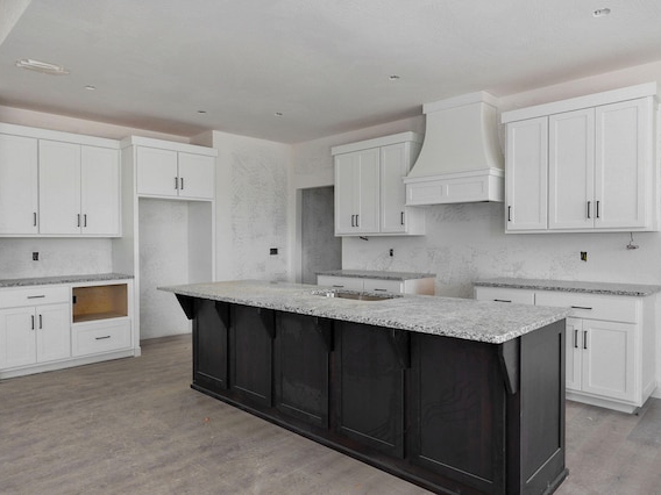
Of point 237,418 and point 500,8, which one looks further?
point 237,418

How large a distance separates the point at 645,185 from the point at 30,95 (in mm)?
5407

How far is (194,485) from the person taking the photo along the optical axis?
241 centimetres

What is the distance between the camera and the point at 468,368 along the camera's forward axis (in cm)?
220

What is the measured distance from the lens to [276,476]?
97.8 inches

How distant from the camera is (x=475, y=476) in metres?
2.16

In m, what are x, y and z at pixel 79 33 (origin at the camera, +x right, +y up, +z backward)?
(-1.66, 1.43, -3.16)

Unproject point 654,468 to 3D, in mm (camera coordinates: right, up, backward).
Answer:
(1764, -1206, -2522)

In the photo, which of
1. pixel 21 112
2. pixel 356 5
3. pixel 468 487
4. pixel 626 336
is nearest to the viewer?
pixel 468 487

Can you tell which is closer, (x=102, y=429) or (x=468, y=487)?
(x=468, y=487)

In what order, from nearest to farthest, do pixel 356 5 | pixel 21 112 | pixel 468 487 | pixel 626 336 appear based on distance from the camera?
pixel 468 487, pixel 356 5, pixel 626 336, pixel 21 112

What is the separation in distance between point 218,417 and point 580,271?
320 centimetres

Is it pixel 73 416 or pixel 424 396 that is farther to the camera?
pixel 73 416

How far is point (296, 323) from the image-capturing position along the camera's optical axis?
9.90 ft

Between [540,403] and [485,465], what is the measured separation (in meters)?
0.40

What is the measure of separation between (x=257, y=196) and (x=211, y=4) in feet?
12.4

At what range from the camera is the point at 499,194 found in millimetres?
4352

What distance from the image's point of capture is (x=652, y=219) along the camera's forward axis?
3485 mm

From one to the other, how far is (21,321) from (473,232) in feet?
14.5

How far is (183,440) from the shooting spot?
2.94 metres

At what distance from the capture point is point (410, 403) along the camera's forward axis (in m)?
2.41

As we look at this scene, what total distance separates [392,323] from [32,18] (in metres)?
2.89

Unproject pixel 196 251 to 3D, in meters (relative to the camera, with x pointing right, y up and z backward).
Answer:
(-1.76, -0.05, -6.21)
